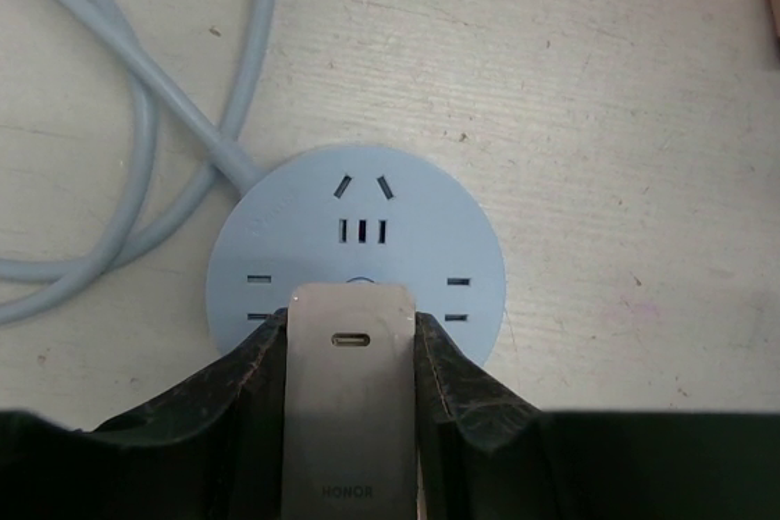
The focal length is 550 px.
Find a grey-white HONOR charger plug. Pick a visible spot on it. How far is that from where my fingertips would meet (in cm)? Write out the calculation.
Where the fingertips would meet: at (356, 325), depth ≈ 14.9 cm
Grey-white HONOR charger plug: at (348, 441), depth ≈ 11.4 cm
Forward = object depth − fingertip depth = 11.4 − 14.9 = -3.5 cm
Right of the fingertips ≈ 0.0 cm
Down from the fingertips ≈ 2.0 cm
Total distance = √(forward² + right² + down²) = √((-3.5)² + 0.0² + 2.0²) = 4.0 cm
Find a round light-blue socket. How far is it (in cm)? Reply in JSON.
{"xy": [360, 223], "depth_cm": 17.7}
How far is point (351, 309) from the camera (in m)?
0.12
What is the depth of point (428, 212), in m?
0.18
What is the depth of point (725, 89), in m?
0.21
